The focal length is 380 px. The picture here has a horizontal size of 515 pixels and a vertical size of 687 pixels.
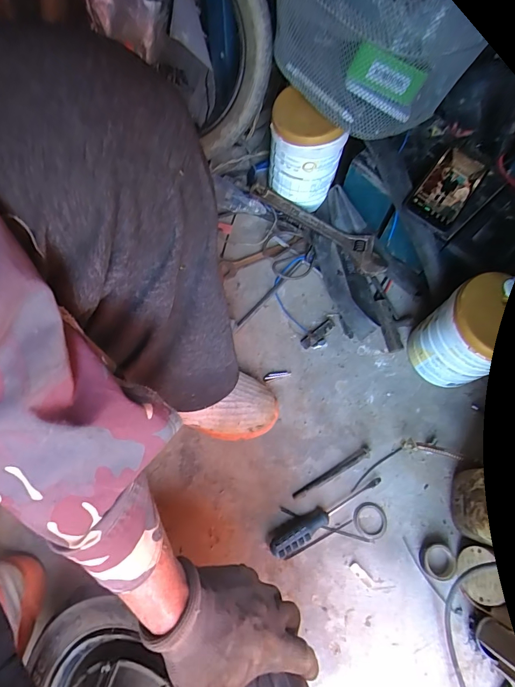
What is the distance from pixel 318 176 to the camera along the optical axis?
25.55 inches

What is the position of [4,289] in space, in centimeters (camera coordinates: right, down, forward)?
(-11.7, -2.5, 17.6)

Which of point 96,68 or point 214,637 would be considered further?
point 214,637

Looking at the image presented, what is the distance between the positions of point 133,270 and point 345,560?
1.685ft

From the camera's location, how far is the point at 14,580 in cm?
48.7

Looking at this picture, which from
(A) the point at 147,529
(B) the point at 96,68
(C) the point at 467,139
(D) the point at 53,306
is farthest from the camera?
(C) the point at 467,139

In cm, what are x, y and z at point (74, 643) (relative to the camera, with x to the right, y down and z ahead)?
(-19.6, 31.9, 40.5)

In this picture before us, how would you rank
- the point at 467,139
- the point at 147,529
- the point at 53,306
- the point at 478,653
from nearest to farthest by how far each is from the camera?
1. the point at 53,306
2. the point at 147,529
3. the point at 478,653
4. the point at 467,139

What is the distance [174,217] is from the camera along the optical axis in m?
0.214

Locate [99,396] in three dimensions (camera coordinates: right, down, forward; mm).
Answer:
(-93, 31, 223)

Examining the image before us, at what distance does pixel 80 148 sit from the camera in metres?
0.166

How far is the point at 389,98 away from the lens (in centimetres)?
51.9

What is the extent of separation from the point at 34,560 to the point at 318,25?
80.9 centimetres

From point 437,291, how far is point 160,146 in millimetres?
541

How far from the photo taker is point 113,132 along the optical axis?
17.1cm

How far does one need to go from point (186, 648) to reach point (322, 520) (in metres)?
0.298

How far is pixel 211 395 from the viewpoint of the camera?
495mm

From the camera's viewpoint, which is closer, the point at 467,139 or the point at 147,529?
the point at 147,529

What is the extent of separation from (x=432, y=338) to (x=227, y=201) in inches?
17.47

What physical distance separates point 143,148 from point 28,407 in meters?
0.144

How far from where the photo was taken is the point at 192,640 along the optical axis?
0.983ft

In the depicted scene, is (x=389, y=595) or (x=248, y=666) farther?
(x=389, y=595)

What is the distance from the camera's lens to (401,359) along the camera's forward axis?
64.7cm
